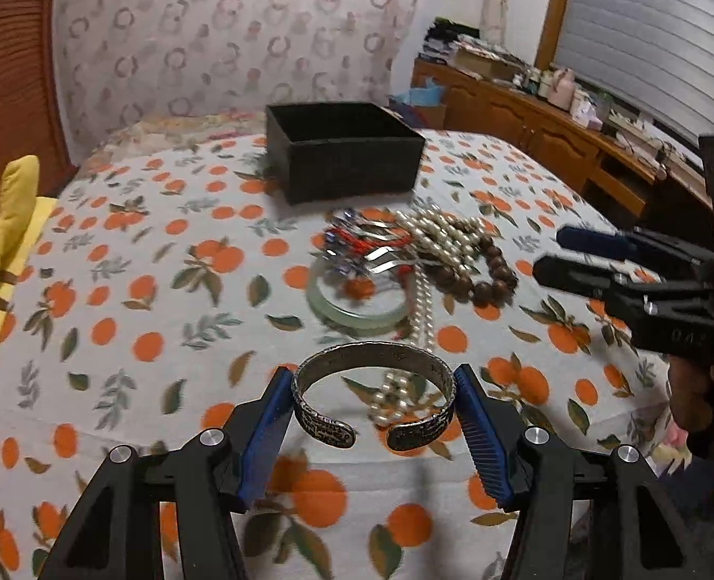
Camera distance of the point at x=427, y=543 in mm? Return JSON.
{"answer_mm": 112}
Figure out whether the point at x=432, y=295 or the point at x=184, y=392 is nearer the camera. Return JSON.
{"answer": "point at x=184, y=392"}
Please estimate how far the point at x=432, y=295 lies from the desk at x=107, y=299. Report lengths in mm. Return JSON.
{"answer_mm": 228}
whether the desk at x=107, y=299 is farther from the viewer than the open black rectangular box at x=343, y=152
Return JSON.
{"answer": false}
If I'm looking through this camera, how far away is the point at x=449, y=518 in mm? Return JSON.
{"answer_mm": 121}
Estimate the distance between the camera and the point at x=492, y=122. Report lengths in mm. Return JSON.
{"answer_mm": 1512}
